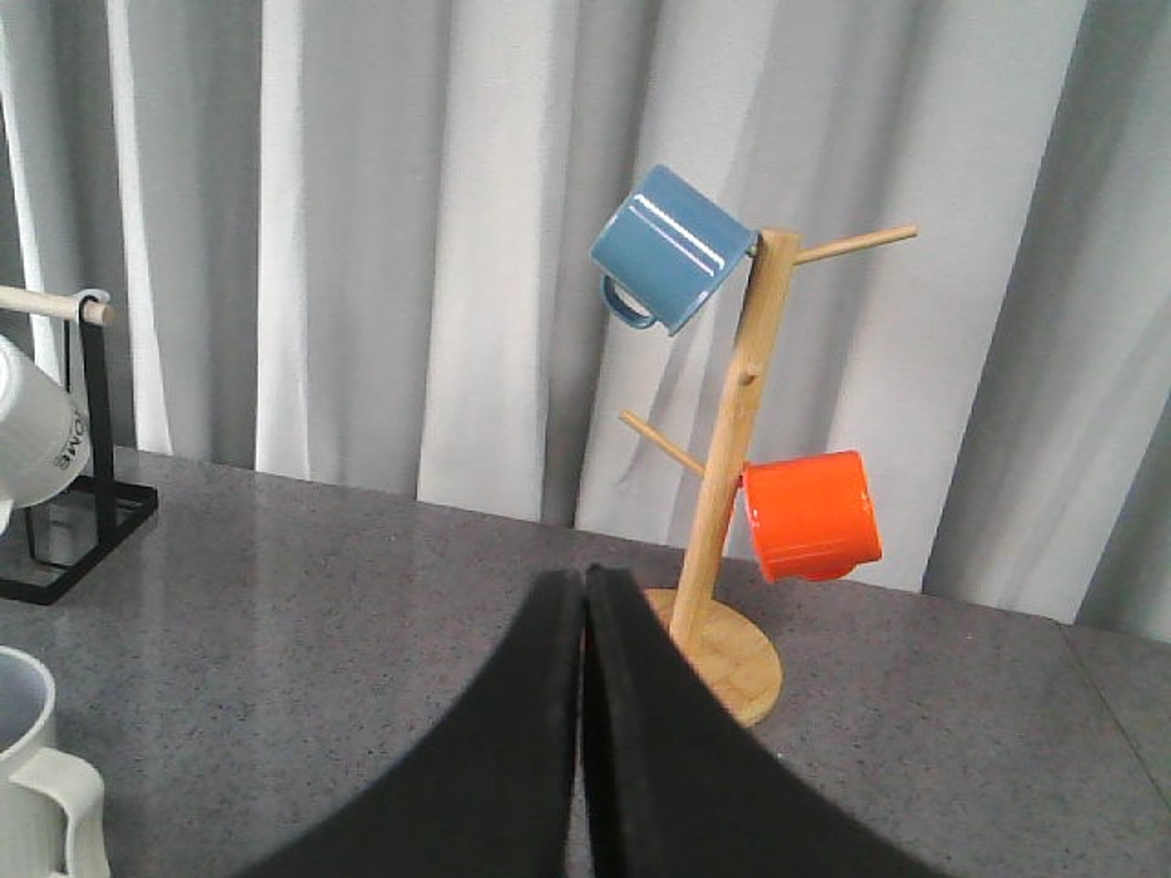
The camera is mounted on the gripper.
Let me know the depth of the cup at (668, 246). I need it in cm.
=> Roughly 47.0 centimeters.
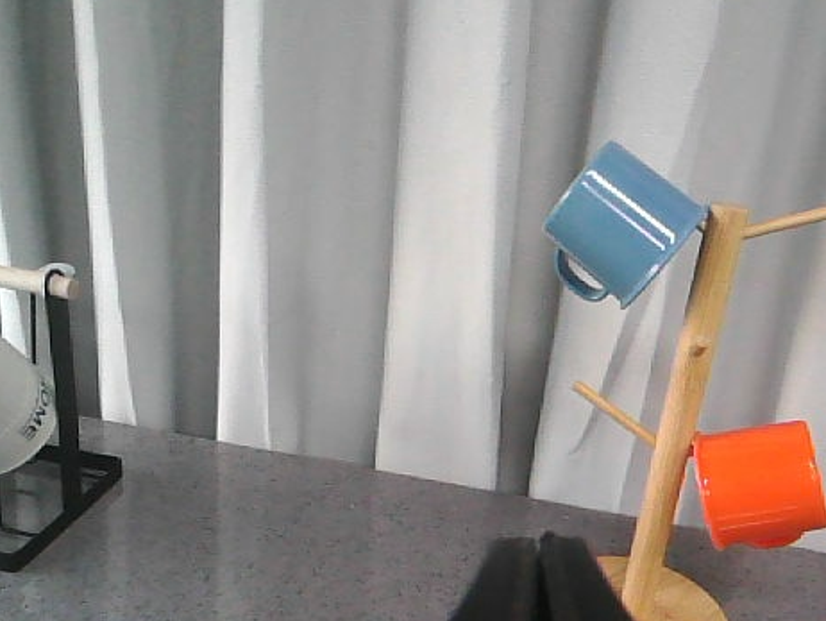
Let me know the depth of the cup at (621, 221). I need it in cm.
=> Roughly 47.0 centimeters.
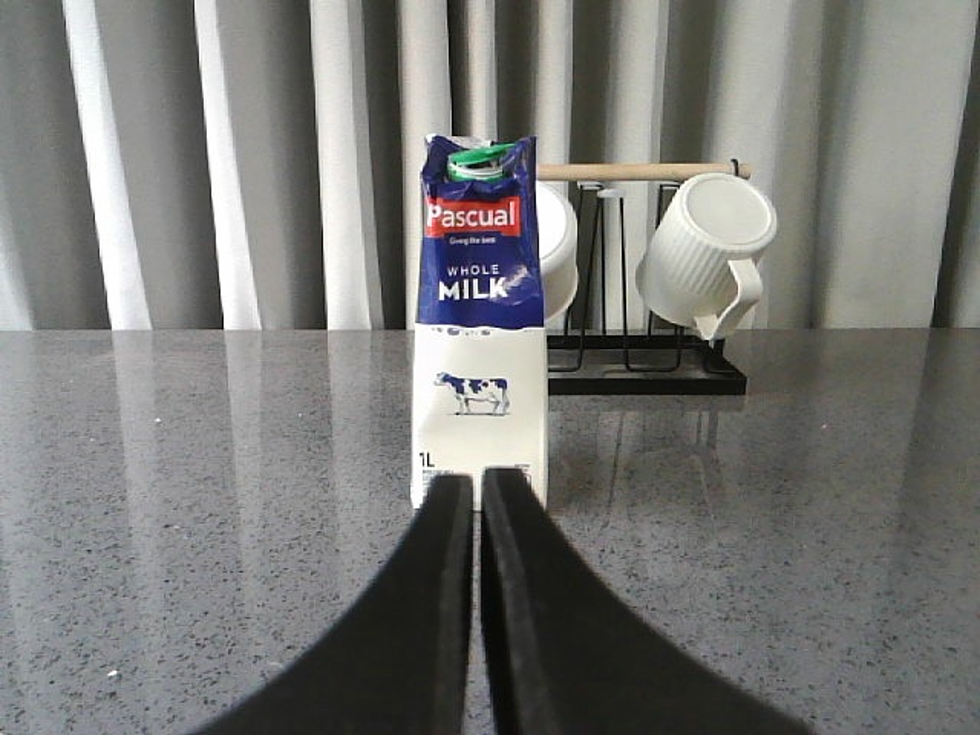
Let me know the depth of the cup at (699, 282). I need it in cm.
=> Roughly 55.4 centimeters.
